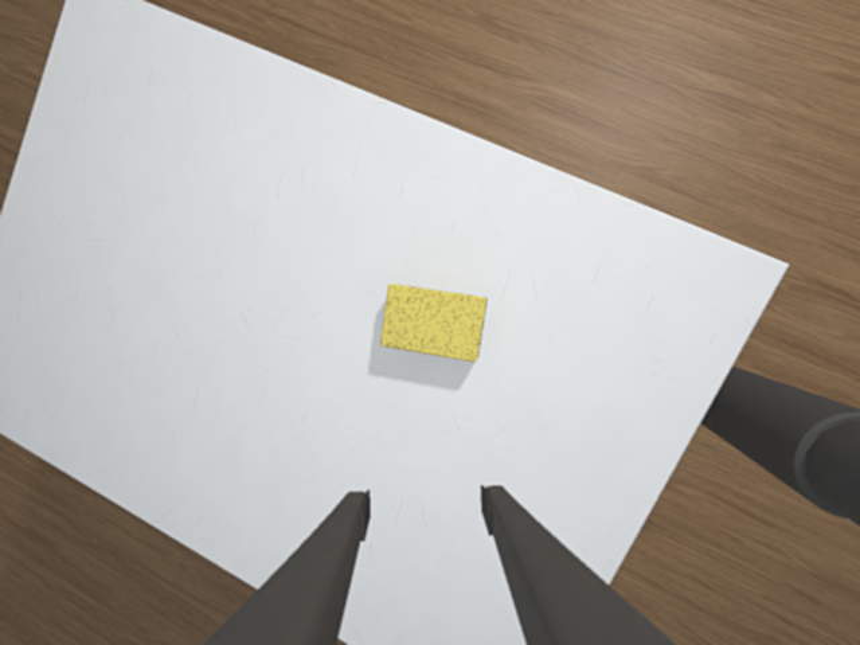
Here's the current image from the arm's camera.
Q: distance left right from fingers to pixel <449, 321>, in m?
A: Roughly 0.026m to the right for pixel <449, 321>.
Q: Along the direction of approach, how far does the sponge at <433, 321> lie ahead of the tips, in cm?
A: About 28.4cm.
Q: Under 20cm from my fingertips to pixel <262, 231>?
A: No
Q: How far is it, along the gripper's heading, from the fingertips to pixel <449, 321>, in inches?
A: I'd say 11.1in.
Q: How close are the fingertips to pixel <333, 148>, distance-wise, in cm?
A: 40.3cm in a straight line.
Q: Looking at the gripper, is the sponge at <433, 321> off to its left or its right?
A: Right, as far as I can tell.
